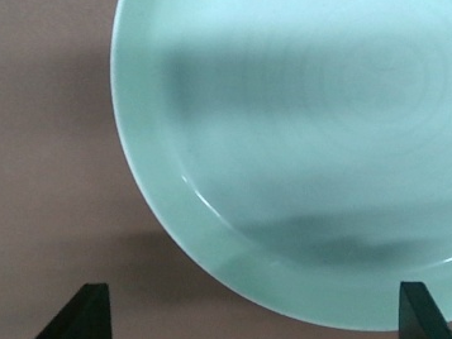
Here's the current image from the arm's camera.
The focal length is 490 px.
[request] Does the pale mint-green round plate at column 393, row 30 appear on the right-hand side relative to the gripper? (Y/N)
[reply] Y
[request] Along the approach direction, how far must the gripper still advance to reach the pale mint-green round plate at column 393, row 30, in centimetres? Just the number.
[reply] 1.8
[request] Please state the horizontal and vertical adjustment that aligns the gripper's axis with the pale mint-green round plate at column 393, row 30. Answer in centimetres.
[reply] 4.8 right; 8.9 up
